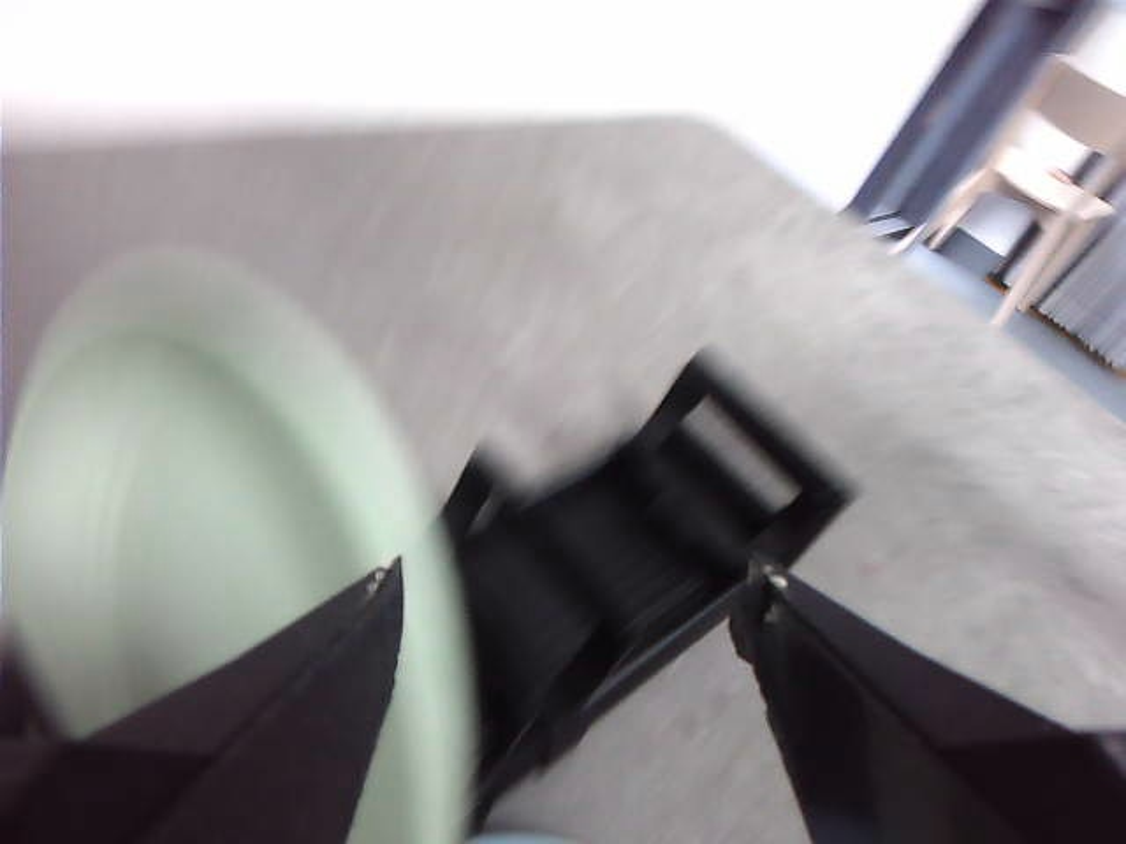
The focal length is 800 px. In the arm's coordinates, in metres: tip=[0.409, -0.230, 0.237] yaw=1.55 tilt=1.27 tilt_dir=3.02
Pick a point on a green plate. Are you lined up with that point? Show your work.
Green plate: pixel (212, 512)
Going straight down, the gripper lands at: (460, 820)
Error right in the picture ≈ -0.084 m
Error up in the picture ≈ 0.085 m
Picture right, in the arm's axes = (cos(yaw), sin(yaw)) = (cos(1.55), sin(1.55)) = (0.021, 1.000)
Picture up, in the arm's axes = (-sin(yaw), cos(yaw)) = (-1.000, 0.021)
Move = error right * picture right + error up * picture up = -0.084 * (0.021, 1.000) + 0.085 * (-1.000, 0.021) = (-0.087, -0.082) m
Goal = tip + move = (0.409, -0.230) + (-0.087, -0.082) = (0.322, -0.312) m
Length of the move = sqrt((-0.087)^2 + (-0.082)^2) = 0.120 m
Lined up (within 0.02 m)? 0.120 >= 0.02, so no
